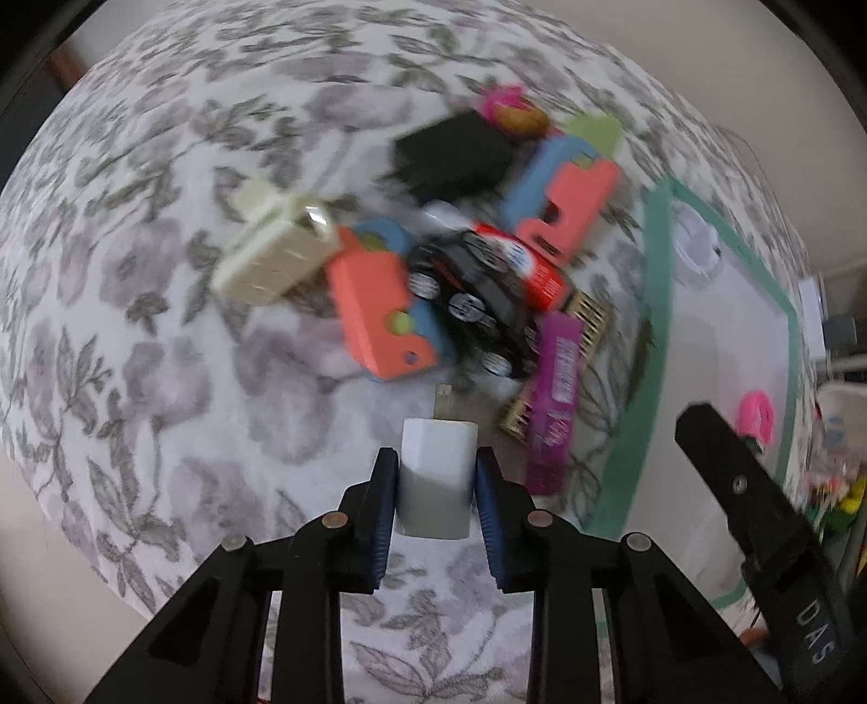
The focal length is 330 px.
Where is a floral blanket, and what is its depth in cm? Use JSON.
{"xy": [167, 416], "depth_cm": 13.0}
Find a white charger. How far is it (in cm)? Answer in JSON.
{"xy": [438, 448], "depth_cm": 10.9}
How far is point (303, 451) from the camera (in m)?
0.141
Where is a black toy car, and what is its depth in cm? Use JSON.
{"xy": [474, 292], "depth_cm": 12.2}
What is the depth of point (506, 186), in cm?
16.4
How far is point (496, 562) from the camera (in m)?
0.073
